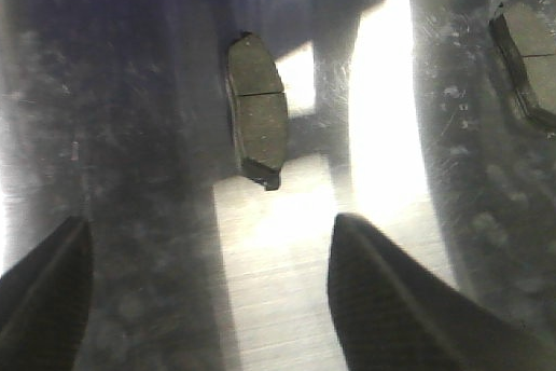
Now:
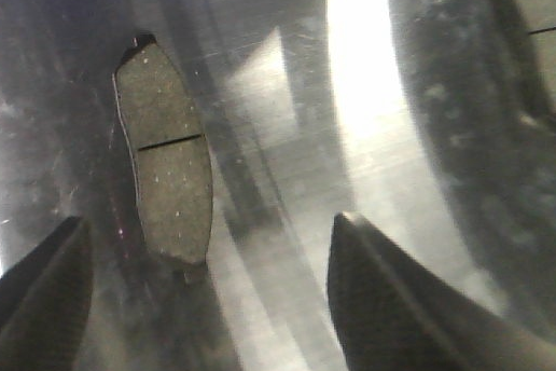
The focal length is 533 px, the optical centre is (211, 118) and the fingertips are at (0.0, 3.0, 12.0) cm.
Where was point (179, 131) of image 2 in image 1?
[267, 87]
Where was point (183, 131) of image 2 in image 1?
[270, 87]
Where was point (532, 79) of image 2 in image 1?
[524, 87]
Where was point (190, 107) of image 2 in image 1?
[275, 74]
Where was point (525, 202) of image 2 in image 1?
[520, 172]
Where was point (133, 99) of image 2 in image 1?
[238, 65]
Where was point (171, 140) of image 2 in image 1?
[262, 92]
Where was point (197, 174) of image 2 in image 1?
[279, 114]
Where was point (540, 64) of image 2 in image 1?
[529, 77]
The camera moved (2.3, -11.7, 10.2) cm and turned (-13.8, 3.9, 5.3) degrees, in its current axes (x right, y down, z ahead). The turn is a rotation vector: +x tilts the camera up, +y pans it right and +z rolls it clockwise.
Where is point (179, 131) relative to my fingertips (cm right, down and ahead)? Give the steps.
Match in image 1: (267, 87)
Lens distortion: small
Corrected for the turn = (267, 87) rotated by (13.8, -3.9, -5.3) degrees = (223, -49)
Shift in y = -49 - 131 = -180 px
Pixels from centre = -49 - 118 = -167 px
Depth = (focal length * move down - pixels from centre * move ahead) / shift = (533 * (-11.7) - (-167) * 10.2) / (-180) = (-6236.1 - (-1703.4)) / (-180) = -4532.7 / (-180) = 25.2 cm
Right of the camera = (x - centre x) * depth / focal length = (179 - 211) * 25.2 / 533 = -1.5 cm
Down from the camera = (y - centre y) * depth / focal length = (131 - 118) * 25.2 / 533 = 0.6 cm
From the fingertips = (right, down, depth) - fingertips = (-1.5, 0.6, 25.2) - (0.0, 3.0, 12.0) = (-1.5, -2.4, 13.2) cm
Would the fingertips close on that exact spot? no
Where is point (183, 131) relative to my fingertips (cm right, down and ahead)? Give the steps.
Match in image 1: (270, 87)
Lens distortion: small
Corrected for the turn = (270, 87) rotated by (13.8, -3.9, -5.3) degrees = (226, -50)
Shift in y = -50 - 131 = -181 px
Pixels from centre = -50 - 118 = -168 px
Depth = (focal length * move down - pixels from centre * move ahead) / shift = (533 * (-11.7) - (-168) * 10.2) / (-181) = (-6236.1 - (-1713.6)) / (-181) = -4522.5 / (-181) = 25.0 cm
Right of the camera = (x - centre x) * depth / focal length = (183 - 211) * 25.0 / 533 = -1.3 cm
Down from the camera = (y - centre y) * depth / focal length = (131 - 118) * 25.0 / 533 = 0.6 cm
From the fingertips = (right, down, depth) - fingertips = (-1.3, 0.6, 25.0) - (0.0, 3.0, 12.0) = (-1.3, -2.4, 13.0) cm
Would the fingertips close on that exact spot? no
